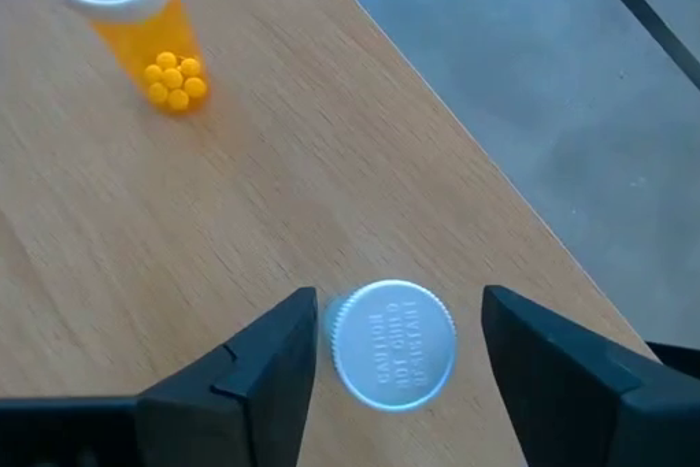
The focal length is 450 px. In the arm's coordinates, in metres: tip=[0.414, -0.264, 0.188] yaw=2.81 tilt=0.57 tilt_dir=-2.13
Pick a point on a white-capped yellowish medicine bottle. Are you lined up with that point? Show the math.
White-capped yellowish medicine bottle: pixel (132, 8)
Spot straight below the gripper: (377, 305)
Gap right in the picture ~ -0.063 m
Gap up in the picture ~ 0.061 m
Picture right, in the arm's axes = (cos(yaw), sin(yaw)) = (cos(2.81), sin(2.81)) = (-0.946, 0.326)
Picture up, in the arm's axes = (-sin(yaw), cos(yaw)) = (-0.326, -0.946)
Move = gap right * picture right + gap up * picture up = -0.063 * (-0.946, 0.326) + 0.061 * (-0.326, -0.946) = (0.040, -0.078) m
New position = tip + move = (0.414, -0.264) + (0.040, -0.078) = (0.454, -0.342) m
Distance to move = sqrt(0.040**2 + (-0.078)**2) = 0.088 m
Lined up (within 0.02 m)? 0.088 >= 0.02, so no
